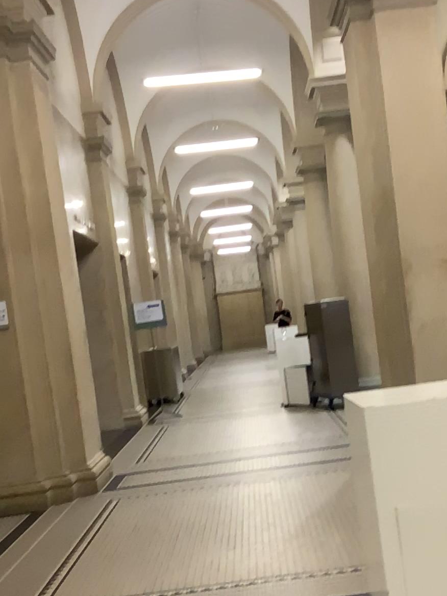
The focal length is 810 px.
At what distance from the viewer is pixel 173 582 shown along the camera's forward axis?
4.37 meters

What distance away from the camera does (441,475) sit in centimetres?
327

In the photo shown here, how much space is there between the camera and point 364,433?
3.35 metres

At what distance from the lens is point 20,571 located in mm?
4875

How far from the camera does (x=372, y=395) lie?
3.41 m

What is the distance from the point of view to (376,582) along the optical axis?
3.71m
